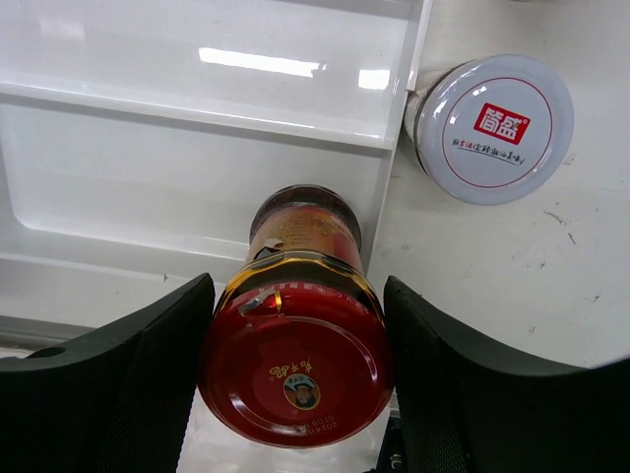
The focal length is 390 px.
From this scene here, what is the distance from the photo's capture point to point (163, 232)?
0.281m

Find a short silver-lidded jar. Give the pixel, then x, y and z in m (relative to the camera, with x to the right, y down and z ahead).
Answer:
(494, 128), at (0.073, -0.047, 0.157)

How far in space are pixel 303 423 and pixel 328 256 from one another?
2.30 inches

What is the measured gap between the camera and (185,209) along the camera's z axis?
0.274 meters

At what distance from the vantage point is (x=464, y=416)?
0.068 metres

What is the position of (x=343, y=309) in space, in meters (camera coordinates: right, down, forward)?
(0.008, 0.020, 0.116)

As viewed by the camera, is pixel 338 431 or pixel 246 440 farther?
pixel 246 440

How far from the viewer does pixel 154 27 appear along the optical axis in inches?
9.08

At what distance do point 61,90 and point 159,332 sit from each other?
23.1cm

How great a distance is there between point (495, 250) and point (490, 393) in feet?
0.790

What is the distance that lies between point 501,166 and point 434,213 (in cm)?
10.7

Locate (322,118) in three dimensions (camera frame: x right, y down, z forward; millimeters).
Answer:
(4, -79, 246)

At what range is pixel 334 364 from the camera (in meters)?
0.119

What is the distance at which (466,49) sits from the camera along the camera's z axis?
230mm

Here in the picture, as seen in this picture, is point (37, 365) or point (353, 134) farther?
point (353, 134)

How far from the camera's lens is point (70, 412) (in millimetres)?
60

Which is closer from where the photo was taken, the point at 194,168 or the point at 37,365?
the point at 37,365

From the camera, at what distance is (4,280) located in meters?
0.312
